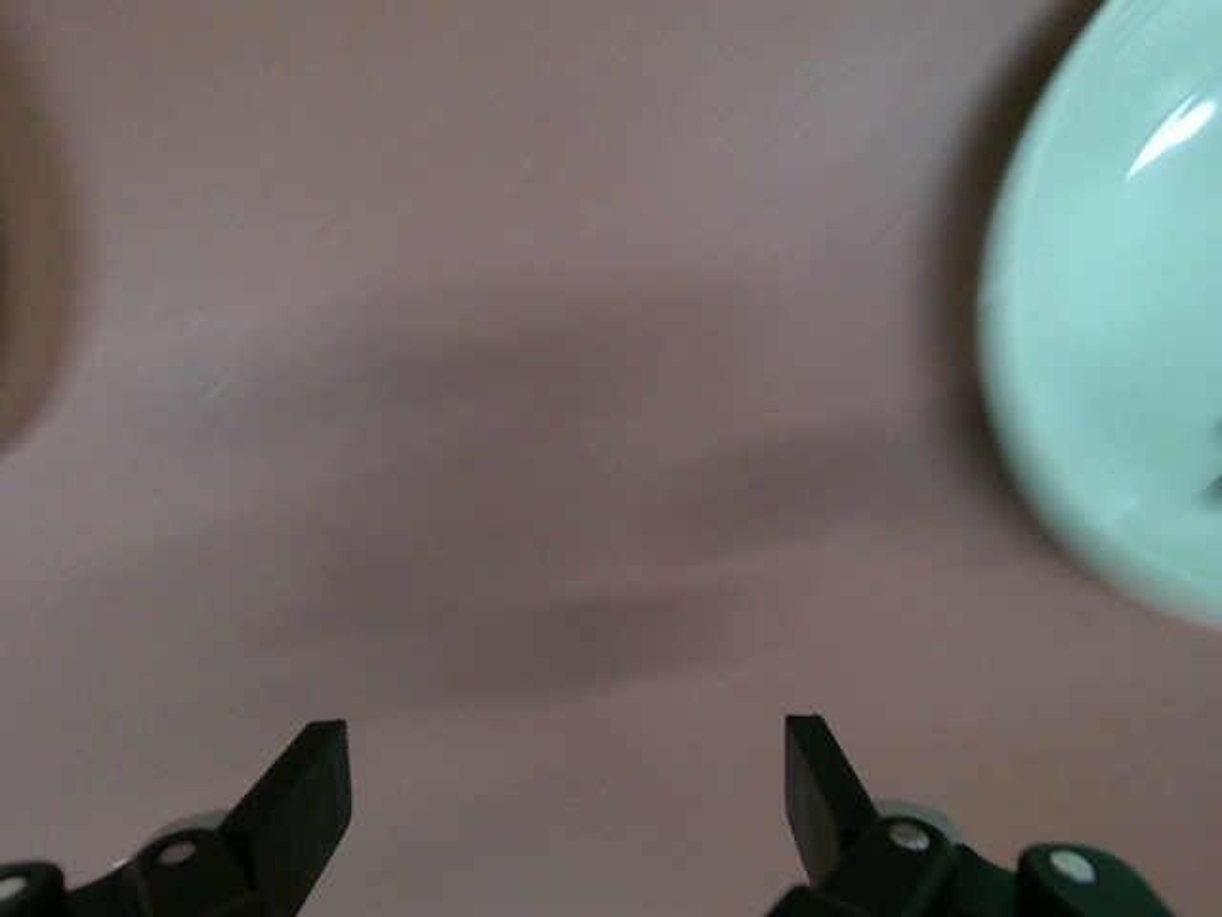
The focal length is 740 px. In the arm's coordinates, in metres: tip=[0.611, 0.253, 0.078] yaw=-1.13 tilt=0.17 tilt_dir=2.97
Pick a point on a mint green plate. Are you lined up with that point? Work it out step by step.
Mint green plate: pixel (1100, 291)
Going straight down, the gripper lands at: (603, 583)
Gap right in the picture ≈ 0.138 m
Gap up in the picture ≈ 0.092 m
Picture right, in the arm's axes = (cos(yaw), sin(yaw)) = (cos(-1.13), sin(-1.13)) = (0.427, -0.904)
Picture up, in the arm's axes = (-sin(yaw), cos(yaw)) = (0.904, 0.427)
Move = gap right × picture right + gap up × picture up = 0.138 × (0.427, -0.904) + 0.092 × (0.904, 0.427) = (0.142, -0.085) m
Goal = tip + move = (0.611, 0.253) + (0.142, -0.085) = (0.753, 0.168) m
Distance to move = √(0.142² + (-0.085)²) = 0.165 m
Lined up (within 0.02 m)? 0.165 ≥ 0.02, so no
